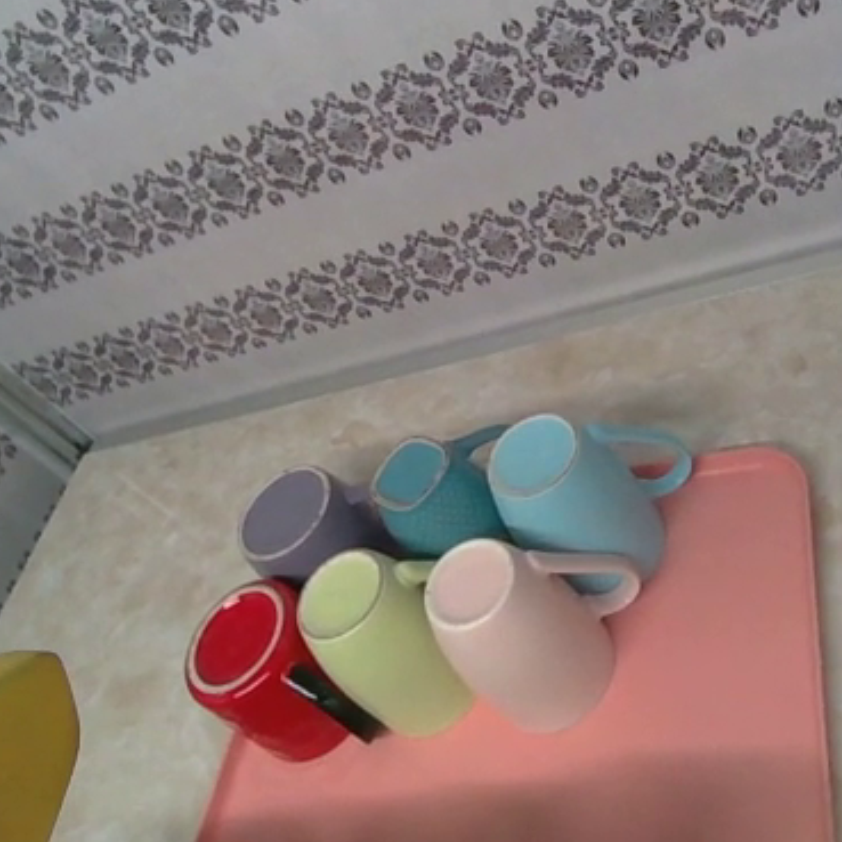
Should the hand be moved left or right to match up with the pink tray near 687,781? right
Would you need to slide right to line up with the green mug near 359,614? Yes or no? no
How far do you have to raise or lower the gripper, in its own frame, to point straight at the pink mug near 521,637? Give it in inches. 10.0 inches down
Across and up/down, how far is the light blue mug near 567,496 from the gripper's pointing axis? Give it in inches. 1.3 inches to the right and 8.1 inches down
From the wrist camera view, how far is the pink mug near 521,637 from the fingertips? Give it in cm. 37.7 centimeters
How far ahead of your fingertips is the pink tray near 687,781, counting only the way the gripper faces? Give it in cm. 24.3 centimeters
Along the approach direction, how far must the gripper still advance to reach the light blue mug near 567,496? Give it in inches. 13.2 inches
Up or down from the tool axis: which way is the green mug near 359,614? down
